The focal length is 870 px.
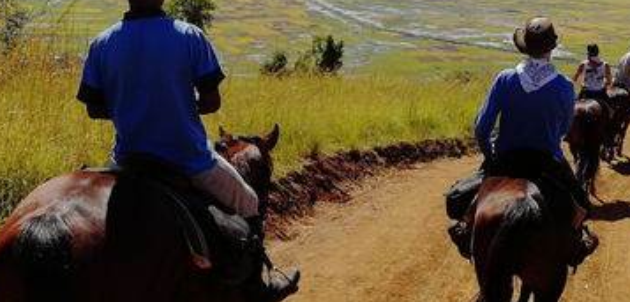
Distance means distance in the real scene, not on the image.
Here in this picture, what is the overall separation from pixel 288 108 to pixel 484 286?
7.49m

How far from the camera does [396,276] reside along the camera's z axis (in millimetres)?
8328

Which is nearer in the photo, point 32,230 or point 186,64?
point 32,230

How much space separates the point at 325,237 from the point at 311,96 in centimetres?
567

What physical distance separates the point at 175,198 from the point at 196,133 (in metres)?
0.43

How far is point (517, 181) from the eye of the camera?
5837mm

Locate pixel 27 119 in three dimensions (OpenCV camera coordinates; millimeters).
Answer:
(-2411, -265, 7383)

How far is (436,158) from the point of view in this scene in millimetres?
14764

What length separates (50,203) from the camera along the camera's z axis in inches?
143

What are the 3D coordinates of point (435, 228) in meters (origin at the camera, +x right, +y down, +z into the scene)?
(1.40, 0.90, 10.01)

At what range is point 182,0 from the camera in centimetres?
4894

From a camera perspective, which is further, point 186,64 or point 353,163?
point 353,163

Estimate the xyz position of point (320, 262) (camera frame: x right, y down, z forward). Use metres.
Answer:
(0.06, 1.11, 8.66)

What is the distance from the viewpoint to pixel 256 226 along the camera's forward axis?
480cm

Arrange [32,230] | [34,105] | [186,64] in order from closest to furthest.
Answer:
[32,230] → [186,64] → [34,105]

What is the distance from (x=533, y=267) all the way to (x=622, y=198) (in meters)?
7.61

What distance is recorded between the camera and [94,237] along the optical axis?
3558 mm

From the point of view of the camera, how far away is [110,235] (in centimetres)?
361

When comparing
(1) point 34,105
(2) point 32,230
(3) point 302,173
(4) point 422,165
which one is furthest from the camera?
(4) point 422,165

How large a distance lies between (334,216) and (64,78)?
3.53 metres

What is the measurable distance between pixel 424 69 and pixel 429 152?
204 ft

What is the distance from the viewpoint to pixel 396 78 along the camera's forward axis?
24.1 meters
